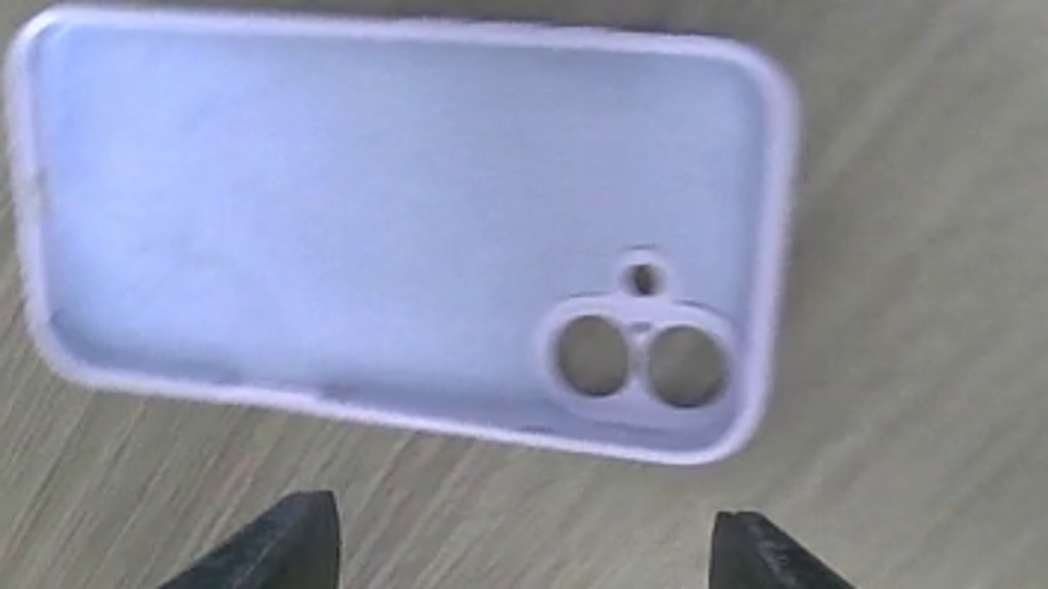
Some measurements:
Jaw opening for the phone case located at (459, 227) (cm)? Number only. 7.9
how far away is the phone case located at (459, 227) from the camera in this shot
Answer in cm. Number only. 22.6
